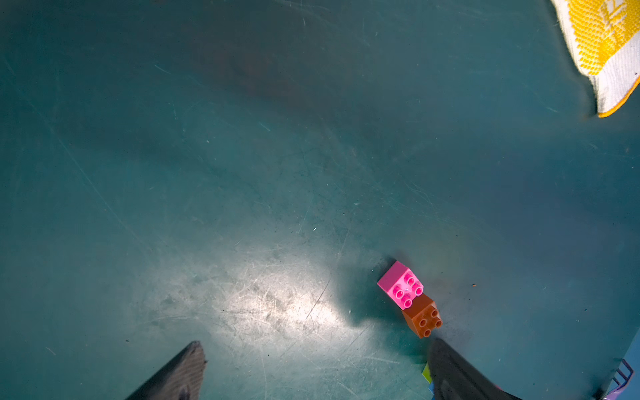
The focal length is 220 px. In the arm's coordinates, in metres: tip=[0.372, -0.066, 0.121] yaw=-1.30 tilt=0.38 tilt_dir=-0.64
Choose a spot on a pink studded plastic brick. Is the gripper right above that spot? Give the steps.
Pink studded plastic brick: pixel (398, 282)
Going straight down, the gripper lands at: (280, 239)
Gap right in the picture ≈ 0.110 m
Gap up in the picture ≈ -0.047 m
Picture right, in the arm's axes = (cos(yaw), sin(yaw)) = (cos(-1.30), sin(-1.30)) = (0.267, -0.964)
Picture up, in the arm's axes = (-sin(yaw), cos(yaw)) = (0.964, 0.267)
Move = gap right × picture right + gap up × picture up = 0.110 × (0.267, -0.964) + (-0.047) × (0.964, 0.267) = (-0.016, -0.119) m
Target = tip + move = (0.372, -0.066) + (-0.016, -0.119) = (0.356, -0.185) m
Length of the move = √((-0.016)² + (-0.119)²) = 0.120 m
Lined up (within 0.02 m)? 0.120 ≥ 0.02, so no
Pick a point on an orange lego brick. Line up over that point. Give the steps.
Orange lego brick: pixel (421, 314)
Going straight down, the gripper lands at: (280, 239)
Gap right in the picture ≈ 0.141 m
Gap up in the picture ≈ -0.087 m
Picture right, in the arm's axes = (cos(yaw), sin(yaw)) = (cos(-1.30), sin(-1.30)) = (0.267, -0.964)
Picture up, in the arm's axes = (-sin(yaw), cos(yaw)) = (0.964, 0.267)
Move = gap right × picture right + gap up × picture up = 0.141 × (0.267, -0.964) + (-0.087) × (0.964, 0.267) = (-0.046, -0.159) m
Target = tip + move = (0.372, -0.066) + (-0.046, -0.159) = (0.326, -0.225) m
Length of the move = √((-0.046)² + (-0.159)²) = 0.166 m
Already lined up (within 0.02 m)? 0.166 ≥ 0.02, so no
